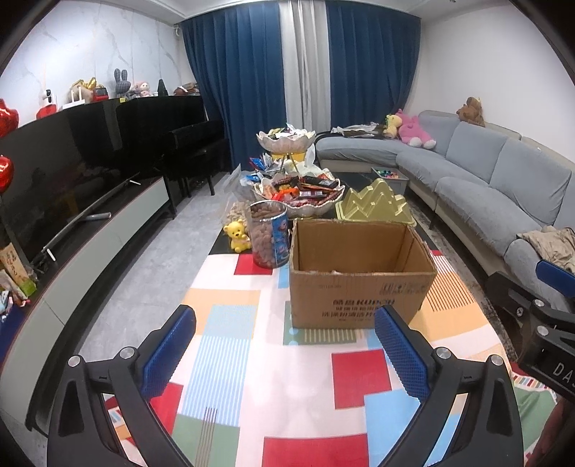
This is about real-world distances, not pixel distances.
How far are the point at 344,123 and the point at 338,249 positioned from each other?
2545mm

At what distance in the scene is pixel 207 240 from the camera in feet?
4.693

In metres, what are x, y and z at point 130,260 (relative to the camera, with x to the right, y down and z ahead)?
(-1.073, 0.114, 1.260)

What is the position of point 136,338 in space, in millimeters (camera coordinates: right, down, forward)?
(-697, 442, 793)

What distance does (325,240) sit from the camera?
441 mm

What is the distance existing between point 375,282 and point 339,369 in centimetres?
15.9

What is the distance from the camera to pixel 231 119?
2.325 meters

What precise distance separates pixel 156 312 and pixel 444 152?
2.690m

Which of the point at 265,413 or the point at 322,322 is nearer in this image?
the point at 265,413

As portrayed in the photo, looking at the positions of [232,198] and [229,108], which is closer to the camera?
[232,198]

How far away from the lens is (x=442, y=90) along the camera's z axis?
165.6 centimetres

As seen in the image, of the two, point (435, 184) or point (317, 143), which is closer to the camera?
point (435, 184)

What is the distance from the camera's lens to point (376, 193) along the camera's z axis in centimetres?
48.9

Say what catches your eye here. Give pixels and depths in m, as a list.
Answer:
- yellow bear figurine (238, 235): 0.583 m
- heaped snack bowl (298, 196): 0.617 m
- open cardboard box (359, 280): 0.304 m
- colourful patchwork cloth (230, 345): 0.371 m

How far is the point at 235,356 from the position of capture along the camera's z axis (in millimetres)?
352

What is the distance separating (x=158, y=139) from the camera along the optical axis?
54.97 inches

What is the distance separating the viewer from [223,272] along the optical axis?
0.539m

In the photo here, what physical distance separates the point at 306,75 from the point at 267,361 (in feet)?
9.114
